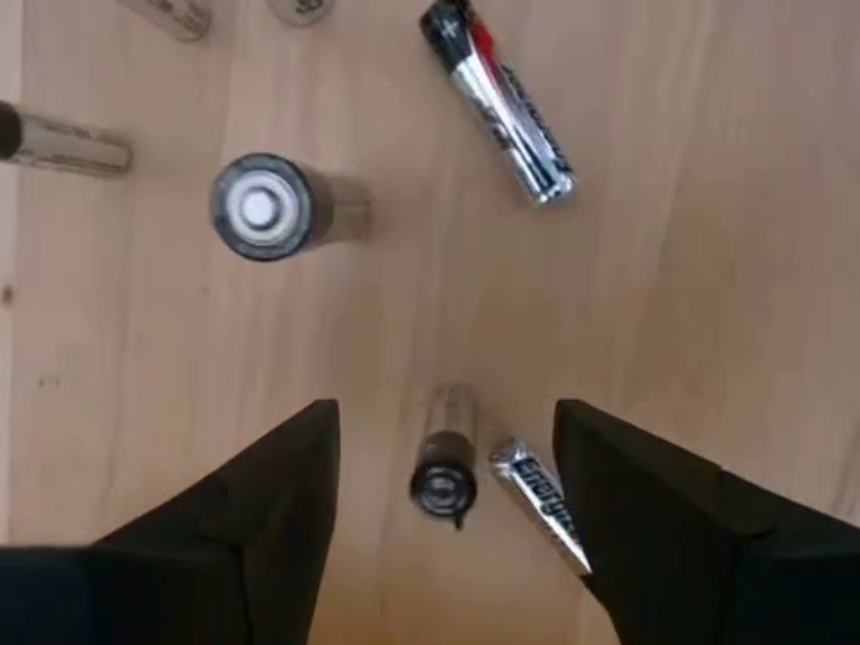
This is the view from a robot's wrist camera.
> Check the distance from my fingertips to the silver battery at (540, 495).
1.1 in.
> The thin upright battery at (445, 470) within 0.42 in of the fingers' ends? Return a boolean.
False
